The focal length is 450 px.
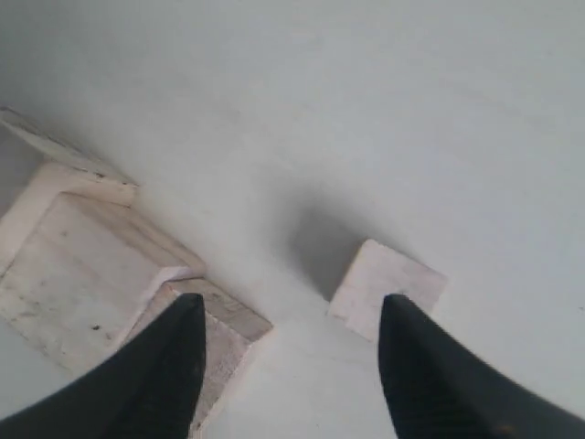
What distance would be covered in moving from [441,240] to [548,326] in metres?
0.063

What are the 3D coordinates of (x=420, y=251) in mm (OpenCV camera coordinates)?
(66, 26, 232)

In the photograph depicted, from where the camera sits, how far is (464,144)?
23.7 centimetres

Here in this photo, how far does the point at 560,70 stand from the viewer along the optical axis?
0.772 feet

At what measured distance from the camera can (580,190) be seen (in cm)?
22.5

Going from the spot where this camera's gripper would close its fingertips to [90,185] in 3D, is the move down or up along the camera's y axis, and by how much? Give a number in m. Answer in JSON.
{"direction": "up", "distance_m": 0.040}

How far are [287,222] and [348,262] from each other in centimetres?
3.9

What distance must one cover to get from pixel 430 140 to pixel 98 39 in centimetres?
20.8

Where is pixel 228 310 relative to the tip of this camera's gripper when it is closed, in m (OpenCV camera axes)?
(-0.029, 0.020, 0.095)

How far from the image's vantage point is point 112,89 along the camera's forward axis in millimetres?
273

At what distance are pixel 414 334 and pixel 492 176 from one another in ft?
0.535

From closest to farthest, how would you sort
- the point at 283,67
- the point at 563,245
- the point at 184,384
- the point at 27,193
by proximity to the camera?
the point at 184,384, the point at 27,193, the point at 563,245, the point at 283,67

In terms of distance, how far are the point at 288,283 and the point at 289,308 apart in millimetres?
13

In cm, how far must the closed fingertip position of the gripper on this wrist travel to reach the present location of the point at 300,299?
12.0

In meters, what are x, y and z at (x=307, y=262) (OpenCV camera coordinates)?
(0.009, 0.032, 0.240)

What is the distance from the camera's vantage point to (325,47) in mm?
256

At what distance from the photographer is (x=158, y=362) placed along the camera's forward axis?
8.3 centimetres

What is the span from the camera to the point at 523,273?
22.4 centimetres

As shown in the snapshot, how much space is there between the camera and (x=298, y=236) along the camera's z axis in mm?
242

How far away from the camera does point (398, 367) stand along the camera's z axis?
0.103 meters

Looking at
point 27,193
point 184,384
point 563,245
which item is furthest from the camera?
point 563,245

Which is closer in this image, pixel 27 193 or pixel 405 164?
pixel 27 193

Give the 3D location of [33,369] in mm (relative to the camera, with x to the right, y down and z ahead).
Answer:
(-146, 95, 258)

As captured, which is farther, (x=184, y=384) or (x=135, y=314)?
(x=135, y=314)

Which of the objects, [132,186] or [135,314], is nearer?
[135,314]

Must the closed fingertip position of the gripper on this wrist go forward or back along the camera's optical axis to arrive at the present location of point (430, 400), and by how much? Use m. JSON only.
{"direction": "back", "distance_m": 0.035}
